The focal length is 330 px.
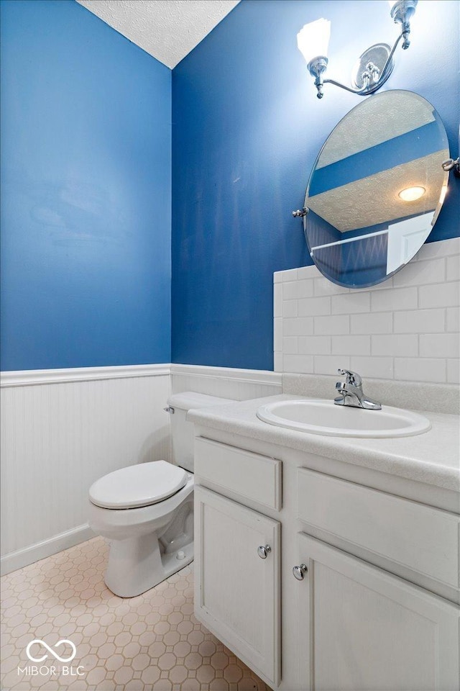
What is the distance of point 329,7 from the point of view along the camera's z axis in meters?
1.32

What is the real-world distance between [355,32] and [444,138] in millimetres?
601

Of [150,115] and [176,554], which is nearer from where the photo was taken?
[176,554]

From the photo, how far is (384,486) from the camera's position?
2.24 feet

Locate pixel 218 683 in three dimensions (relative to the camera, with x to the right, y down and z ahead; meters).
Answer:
(-0.04, 1.03, 1.01)

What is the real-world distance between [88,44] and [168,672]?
273 cm

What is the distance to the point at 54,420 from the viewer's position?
5.41 feet

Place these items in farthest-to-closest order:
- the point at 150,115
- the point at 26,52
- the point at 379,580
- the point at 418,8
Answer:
the point at 150,115, the point at 26,52, the point at 418,8, the point at 379,580

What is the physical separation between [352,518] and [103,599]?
119 centimetres

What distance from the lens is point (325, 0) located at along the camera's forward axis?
133 centimetres

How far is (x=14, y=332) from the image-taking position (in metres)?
1.52

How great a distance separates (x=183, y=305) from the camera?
2.04 metres

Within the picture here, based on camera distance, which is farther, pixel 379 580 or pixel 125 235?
pixel 125 235

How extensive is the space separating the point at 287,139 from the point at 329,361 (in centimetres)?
100

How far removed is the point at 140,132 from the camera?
1.97m

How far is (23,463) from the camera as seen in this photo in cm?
155

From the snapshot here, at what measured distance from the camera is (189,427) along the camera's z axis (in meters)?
1.67

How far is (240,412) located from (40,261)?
1.23 m

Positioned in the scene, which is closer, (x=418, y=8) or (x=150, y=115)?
(x=418, y=8)

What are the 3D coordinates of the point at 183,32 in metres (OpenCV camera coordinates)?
(-0.26, -1.73, 1.85)

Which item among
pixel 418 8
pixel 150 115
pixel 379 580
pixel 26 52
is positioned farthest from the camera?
pixel 150 115

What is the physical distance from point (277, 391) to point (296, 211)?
2.57 feet

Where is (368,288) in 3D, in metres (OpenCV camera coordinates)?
(0.50, -0.20, 1.20)
